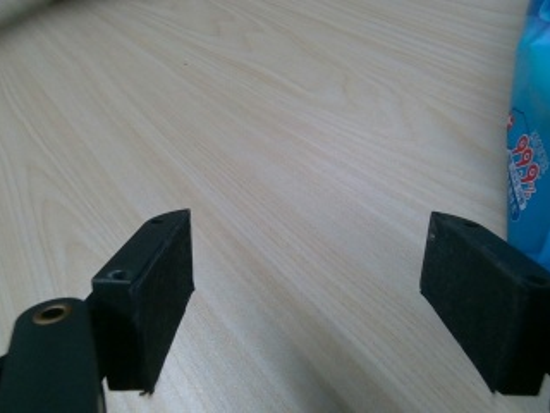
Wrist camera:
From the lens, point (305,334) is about 5.6 in away.
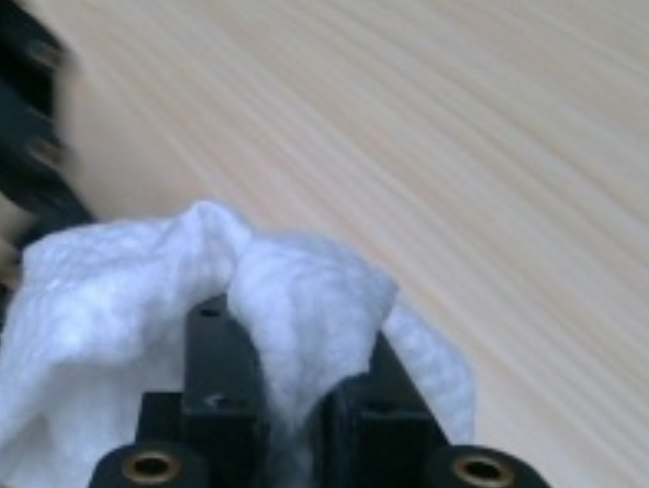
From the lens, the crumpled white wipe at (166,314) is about 3.1 in away.
